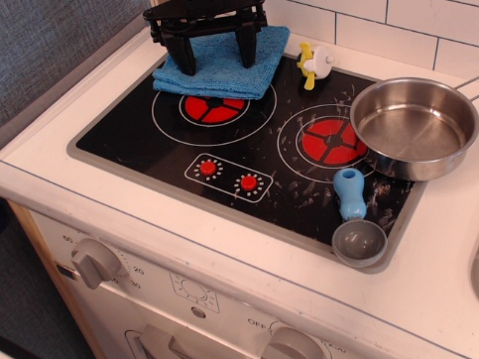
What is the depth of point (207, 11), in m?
0.504
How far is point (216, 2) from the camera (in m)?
0.499
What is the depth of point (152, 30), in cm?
52.4
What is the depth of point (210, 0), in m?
0.496
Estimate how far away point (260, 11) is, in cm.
52.4
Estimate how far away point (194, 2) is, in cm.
49.5
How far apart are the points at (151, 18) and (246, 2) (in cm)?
8.1
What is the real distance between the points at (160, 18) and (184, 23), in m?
0.027
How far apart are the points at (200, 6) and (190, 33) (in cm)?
3.5
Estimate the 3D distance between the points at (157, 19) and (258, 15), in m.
0.086
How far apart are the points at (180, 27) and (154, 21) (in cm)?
2.3
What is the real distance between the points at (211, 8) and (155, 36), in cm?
5.9
